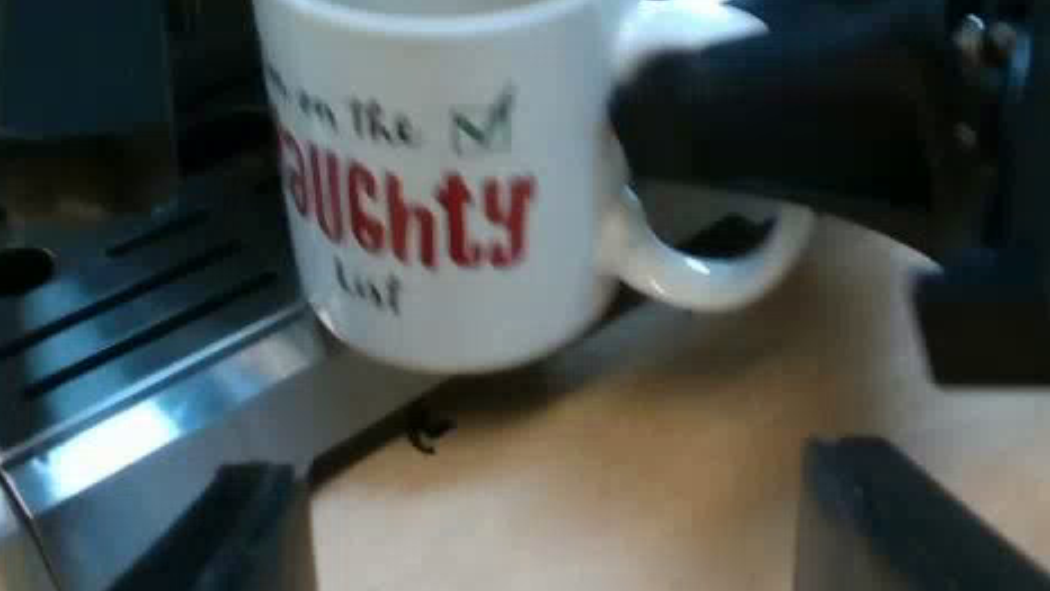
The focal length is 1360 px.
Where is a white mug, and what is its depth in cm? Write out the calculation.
Position in the image: (476, 256)
Edges: (282, 146), (758, 23)
Apparent span = sqrt((758 - 282)^2 + (146 - 23)^2) = 492 px
True span ≈ 10.0 cm
Distance = focal length * true span / apparent span = 1360 * 10.0 / 492 = 27.6 cm
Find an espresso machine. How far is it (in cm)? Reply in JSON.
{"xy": [39, 314], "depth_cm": 32.3}
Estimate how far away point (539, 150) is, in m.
0.271
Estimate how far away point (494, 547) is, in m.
0.345
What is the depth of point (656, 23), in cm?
27.2
